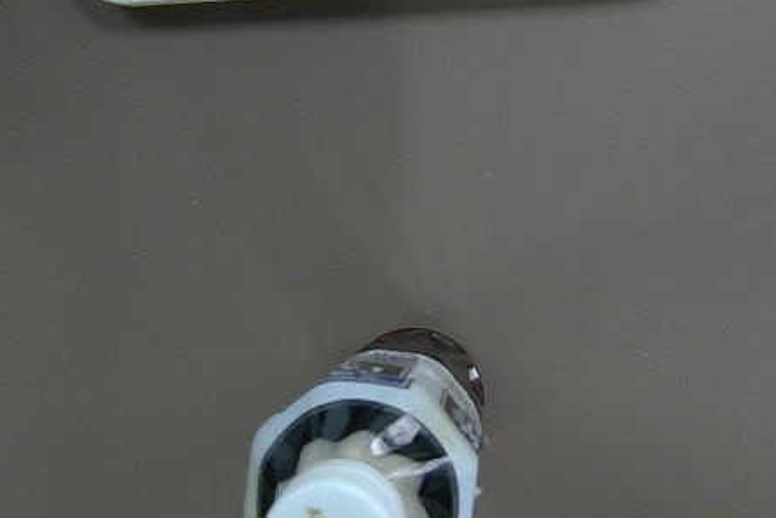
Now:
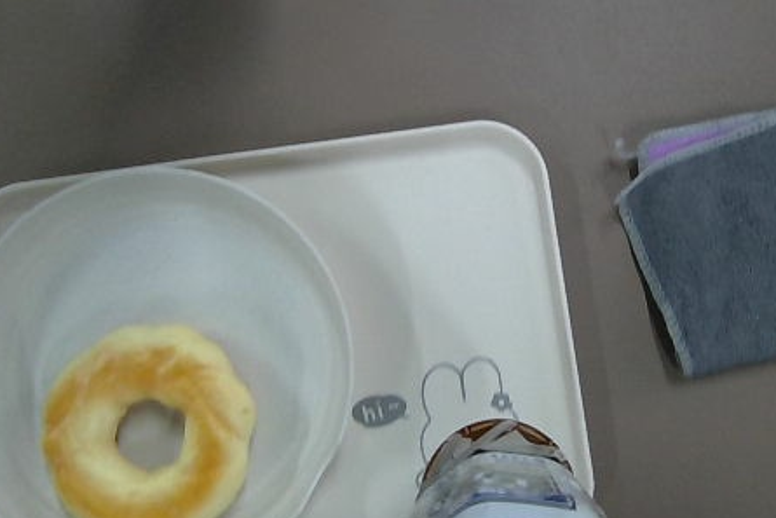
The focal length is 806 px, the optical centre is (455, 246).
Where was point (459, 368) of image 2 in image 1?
out of view
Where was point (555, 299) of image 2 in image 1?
out of view
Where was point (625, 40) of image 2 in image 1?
out of view
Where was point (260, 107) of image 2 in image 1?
out of view
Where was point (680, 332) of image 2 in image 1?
out of view
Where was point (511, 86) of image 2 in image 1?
out of view
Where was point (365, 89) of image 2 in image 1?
out of view
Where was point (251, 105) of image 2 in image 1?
out of view
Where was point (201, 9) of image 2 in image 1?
out of view
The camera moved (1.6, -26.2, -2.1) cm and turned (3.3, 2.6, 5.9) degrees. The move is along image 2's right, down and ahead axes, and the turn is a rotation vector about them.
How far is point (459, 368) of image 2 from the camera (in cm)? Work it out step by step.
Match in image 1: out of view, so can't triangulate
Depth ~ 42.0 cm
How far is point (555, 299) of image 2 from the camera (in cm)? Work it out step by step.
Match in image 1: out of view, so can't triangulate
Depth ~ 42.2 cm
